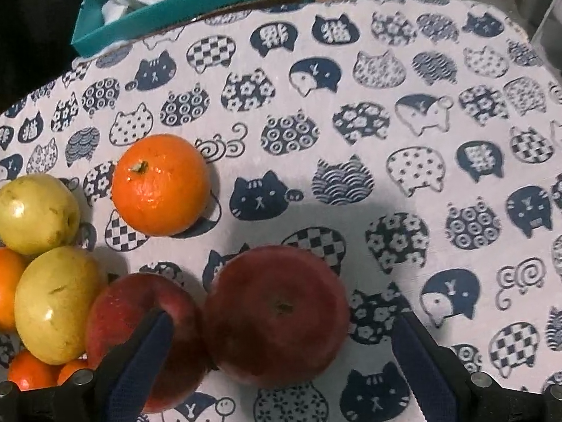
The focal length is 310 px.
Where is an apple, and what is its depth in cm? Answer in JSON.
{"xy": [278, 316], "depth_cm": 12.1}
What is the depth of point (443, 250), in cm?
17.3
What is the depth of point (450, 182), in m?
0.184
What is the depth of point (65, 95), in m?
0.224
